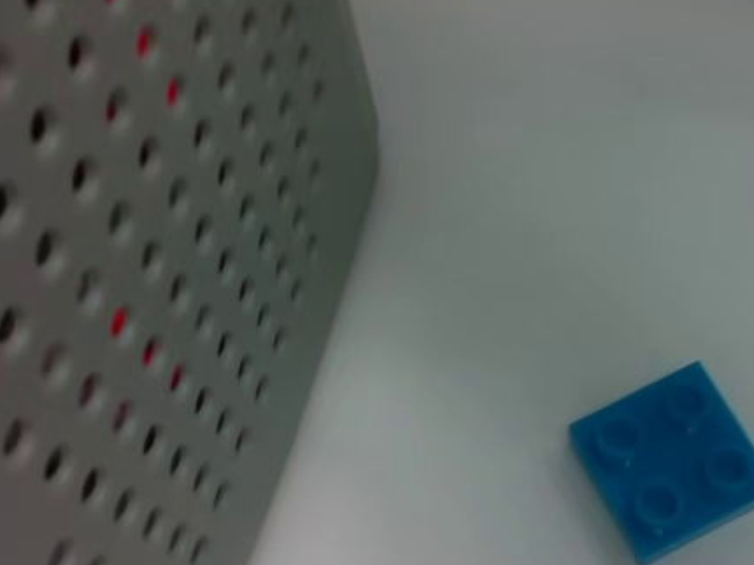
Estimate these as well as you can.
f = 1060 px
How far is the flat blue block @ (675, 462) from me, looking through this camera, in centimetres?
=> around 21.8 centimetres
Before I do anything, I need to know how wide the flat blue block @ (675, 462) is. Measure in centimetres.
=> around 3.2 centimetres
